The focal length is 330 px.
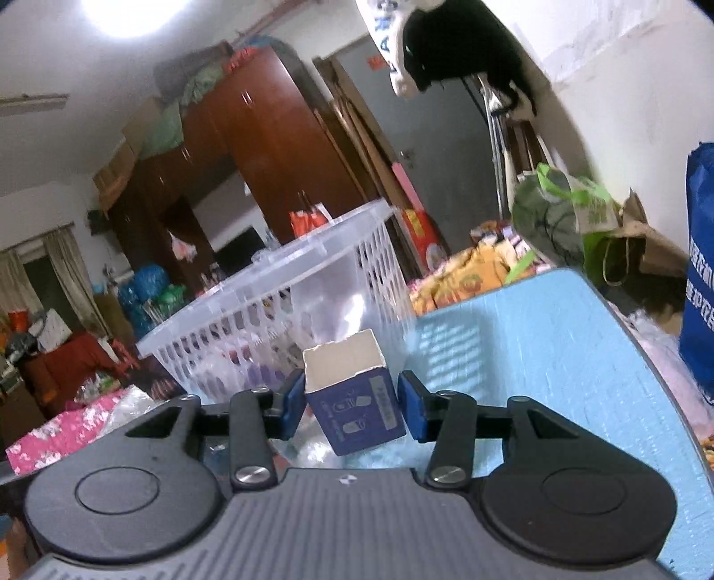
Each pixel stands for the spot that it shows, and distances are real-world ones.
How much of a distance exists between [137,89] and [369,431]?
3.855 metres

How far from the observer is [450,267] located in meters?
1.135

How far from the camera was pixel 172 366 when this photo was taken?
30.9cm

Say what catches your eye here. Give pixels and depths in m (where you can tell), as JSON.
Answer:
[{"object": "blue bag", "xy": [701, 277]}, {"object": "basket", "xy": [267, 304], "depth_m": 0.236}, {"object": "table", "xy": [535, 357], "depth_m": 0.200}, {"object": "small blue open-topped carton", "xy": [357, 401], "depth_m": 0.122}, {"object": "pink floral packet", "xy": [67, 428]}]

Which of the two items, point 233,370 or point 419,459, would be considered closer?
point 419,459

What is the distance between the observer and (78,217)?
118.21 inches

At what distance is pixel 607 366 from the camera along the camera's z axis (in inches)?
6.01

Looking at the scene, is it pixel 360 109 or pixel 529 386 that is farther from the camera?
pixel 360 109

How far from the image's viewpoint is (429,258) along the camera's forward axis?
2.519 m

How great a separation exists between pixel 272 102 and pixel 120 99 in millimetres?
1895

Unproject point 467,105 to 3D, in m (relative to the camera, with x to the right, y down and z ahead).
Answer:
(0.884, -1.503, 2.152)

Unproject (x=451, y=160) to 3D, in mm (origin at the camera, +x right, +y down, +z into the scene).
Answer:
(763, -1079, 2352)

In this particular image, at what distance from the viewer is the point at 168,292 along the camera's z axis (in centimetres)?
296.9

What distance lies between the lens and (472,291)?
844 millimetres

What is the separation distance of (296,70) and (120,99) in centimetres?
195.6

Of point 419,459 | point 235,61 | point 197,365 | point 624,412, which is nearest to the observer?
point 624,412

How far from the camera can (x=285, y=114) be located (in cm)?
219.8

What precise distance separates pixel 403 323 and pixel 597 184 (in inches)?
38.83
